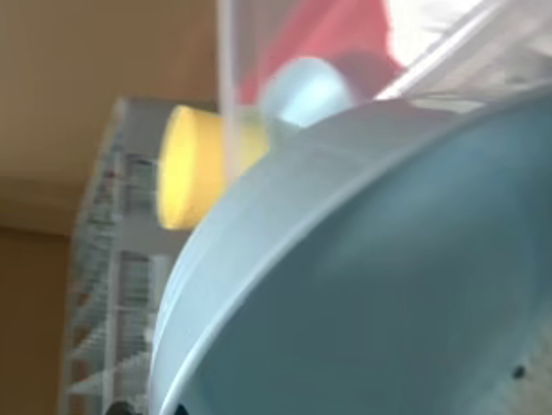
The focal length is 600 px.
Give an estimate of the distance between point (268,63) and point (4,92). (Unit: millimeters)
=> 544 mm.
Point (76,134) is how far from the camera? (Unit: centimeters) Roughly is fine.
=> 96 cm.
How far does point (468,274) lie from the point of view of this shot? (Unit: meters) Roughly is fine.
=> 0.14 m.
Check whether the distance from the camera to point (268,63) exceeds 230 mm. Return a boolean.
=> True
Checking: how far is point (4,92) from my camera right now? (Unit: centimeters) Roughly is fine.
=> 84 cm.
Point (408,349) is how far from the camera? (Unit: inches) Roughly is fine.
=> 5 in.
